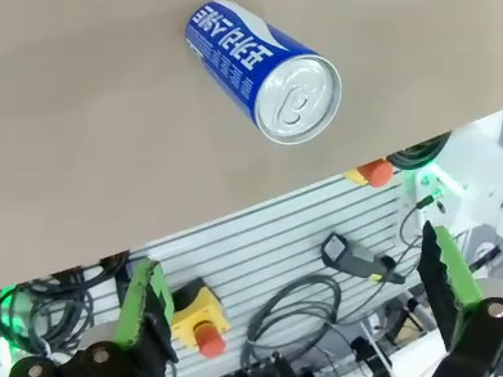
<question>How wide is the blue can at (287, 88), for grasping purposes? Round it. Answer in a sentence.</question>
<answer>Side to side, the width of the blue can at (287, 88) is about 5 centimeters.</answer>
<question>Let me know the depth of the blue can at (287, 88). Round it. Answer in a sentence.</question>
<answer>From the lens, the blue can at (287, 88) is about 24 centimeters away.</answer>
